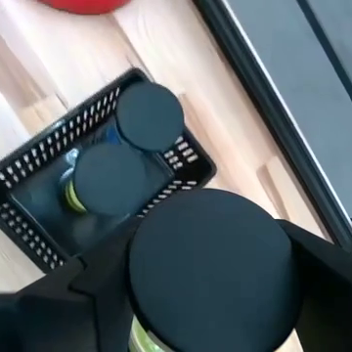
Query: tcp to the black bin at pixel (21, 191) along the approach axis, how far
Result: roughly 143 mm
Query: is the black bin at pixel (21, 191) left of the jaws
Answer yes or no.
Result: yes
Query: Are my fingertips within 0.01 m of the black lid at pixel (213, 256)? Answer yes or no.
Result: no
